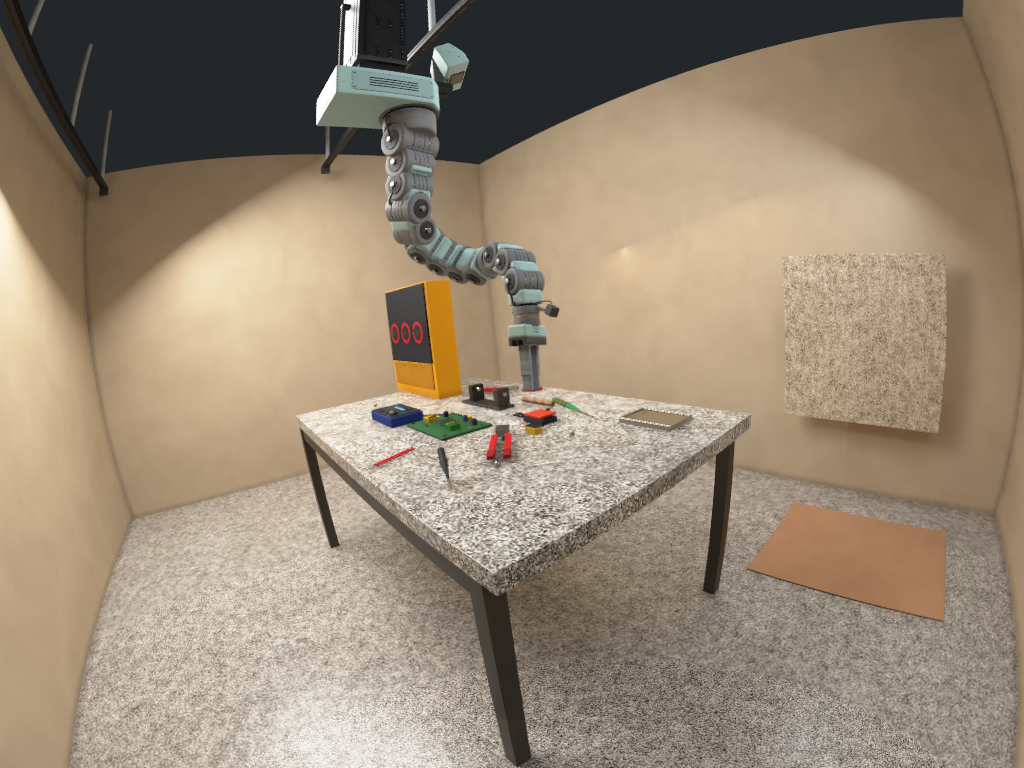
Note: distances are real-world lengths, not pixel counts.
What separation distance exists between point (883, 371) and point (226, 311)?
4.117 meters

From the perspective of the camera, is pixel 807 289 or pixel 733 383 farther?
pixel 733 383

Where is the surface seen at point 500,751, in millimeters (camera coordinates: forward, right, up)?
(859, -31, -994)

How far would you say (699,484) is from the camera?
234.7 centimetres

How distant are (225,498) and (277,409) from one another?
2.698 ft

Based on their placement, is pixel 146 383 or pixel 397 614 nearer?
pixel 397 614

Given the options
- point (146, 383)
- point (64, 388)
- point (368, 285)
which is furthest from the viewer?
point (368, 285)

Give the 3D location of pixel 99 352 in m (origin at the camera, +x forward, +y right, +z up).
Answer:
(2.041, -2.942, 0.225)

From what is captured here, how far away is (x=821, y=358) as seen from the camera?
1.801 m

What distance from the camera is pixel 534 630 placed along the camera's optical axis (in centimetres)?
136.8

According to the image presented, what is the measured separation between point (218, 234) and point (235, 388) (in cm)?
117.6

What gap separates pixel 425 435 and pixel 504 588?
0.854m

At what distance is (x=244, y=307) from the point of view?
2.750 metres

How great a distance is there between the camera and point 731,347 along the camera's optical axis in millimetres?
2373

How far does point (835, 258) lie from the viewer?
1.633 meters

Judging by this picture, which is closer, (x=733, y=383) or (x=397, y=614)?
(x=397, y=614)

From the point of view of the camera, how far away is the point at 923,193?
125.5cm

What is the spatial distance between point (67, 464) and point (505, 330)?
12.111 ft

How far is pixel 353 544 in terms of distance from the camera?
6.755 ft

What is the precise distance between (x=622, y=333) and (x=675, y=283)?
57.8 cm

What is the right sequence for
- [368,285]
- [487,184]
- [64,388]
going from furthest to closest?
[487,184], [368,285], [64,388]

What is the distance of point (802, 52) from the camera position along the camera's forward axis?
148.4 centimetres

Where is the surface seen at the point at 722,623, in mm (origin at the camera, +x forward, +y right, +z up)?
(1226, 745, -848)
